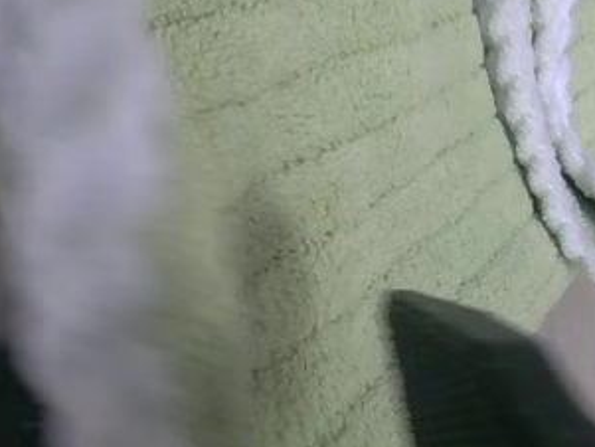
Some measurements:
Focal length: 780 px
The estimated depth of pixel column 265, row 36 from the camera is 0.12 metres.
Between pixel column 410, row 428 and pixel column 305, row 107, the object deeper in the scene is pixel column 305, row 107.
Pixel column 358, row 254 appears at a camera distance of 0.13 metres.
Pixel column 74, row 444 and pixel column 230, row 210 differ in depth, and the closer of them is pixel column 74, row 444.
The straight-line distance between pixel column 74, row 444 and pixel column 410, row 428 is 0.04 metres.
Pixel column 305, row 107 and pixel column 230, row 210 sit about 0.03 metres from each other.
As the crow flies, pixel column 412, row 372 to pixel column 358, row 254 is 0.04 metres.
